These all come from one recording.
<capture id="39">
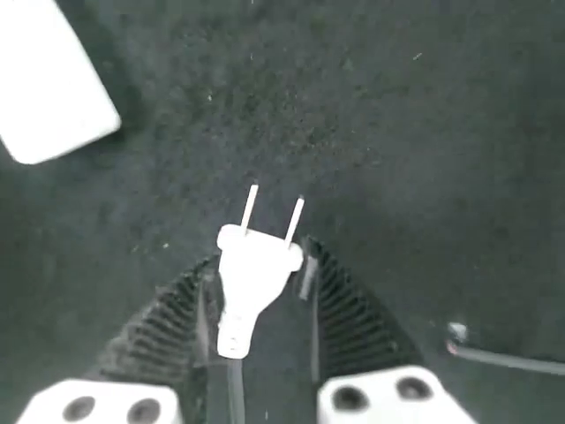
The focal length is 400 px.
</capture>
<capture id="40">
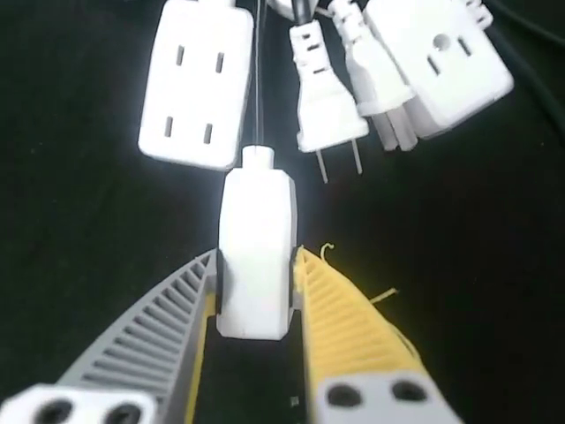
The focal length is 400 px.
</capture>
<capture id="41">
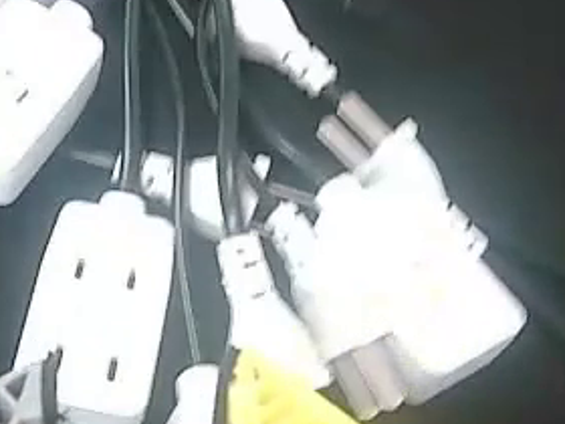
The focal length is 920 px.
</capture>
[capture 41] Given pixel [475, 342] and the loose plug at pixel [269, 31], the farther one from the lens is the loose plug at pixel [269, 31].
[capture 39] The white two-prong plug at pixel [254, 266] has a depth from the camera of 120 millimeters.
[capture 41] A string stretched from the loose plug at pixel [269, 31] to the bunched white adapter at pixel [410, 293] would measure 93 millimeters.
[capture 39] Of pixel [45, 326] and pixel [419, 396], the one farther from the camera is pixel [45, 326].
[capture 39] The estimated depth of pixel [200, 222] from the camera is 157 millimeters.
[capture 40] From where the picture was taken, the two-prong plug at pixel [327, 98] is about 133 millimeters away.
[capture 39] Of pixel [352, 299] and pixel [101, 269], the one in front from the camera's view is pixel [352, 299].
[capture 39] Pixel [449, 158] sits 155 millimeters from the camera.
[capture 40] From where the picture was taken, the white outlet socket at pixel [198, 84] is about 130 millimeters away.
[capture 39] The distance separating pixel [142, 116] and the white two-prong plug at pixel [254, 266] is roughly 70 millimeters.
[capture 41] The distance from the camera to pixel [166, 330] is 223 millimeters.
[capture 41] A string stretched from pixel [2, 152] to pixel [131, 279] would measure 42 millimeters.
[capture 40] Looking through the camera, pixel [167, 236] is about 147 millimeters away.
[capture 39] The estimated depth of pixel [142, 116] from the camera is 144 millimeters.
